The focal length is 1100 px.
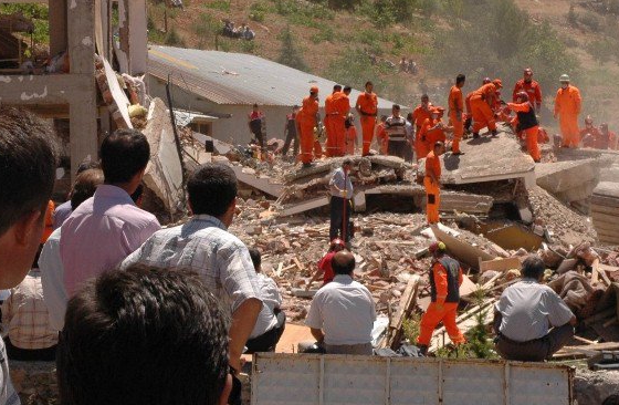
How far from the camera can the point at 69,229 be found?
4767mm

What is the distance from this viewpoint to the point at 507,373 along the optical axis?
5850mm

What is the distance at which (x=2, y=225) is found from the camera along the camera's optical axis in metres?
2.32

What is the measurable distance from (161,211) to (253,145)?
1287 cm

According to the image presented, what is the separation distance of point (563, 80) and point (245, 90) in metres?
12.1

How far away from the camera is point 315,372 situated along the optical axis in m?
5.80

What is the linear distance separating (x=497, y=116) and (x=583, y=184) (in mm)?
2406

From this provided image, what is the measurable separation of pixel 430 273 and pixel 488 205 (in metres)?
6.44

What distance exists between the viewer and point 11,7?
38.3 m

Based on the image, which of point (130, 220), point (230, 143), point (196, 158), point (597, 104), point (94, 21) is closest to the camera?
point (130, 220)

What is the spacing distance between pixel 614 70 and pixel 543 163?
3744 centimetres

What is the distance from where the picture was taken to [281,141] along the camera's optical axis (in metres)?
32.4

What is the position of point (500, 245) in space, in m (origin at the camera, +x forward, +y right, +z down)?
(18.36, 3.16, 0.70)

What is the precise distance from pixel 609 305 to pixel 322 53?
131 ft

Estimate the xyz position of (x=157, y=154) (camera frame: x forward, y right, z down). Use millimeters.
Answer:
(17835, -2467, -781)

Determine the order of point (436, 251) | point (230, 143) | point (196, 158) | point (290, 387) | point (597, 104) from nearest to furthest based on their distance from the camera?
1. point (290, 387)
2. point (436, 251)
3. point (196, 158)
4. point (230, 143)
5. point (597, 104)

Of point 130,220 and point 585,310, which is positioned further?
point 585,310

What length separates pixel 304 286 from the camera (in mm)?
16052

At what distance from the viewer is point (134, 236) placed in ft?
15.3

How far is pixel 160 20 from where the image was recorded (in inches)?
2006

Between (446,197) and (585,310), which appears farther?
(446,197)

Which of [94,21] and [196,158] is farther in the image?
[196,158]

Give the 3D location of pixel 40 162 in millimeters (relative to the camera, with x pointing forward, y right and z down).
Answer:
(2362, -579, -87)
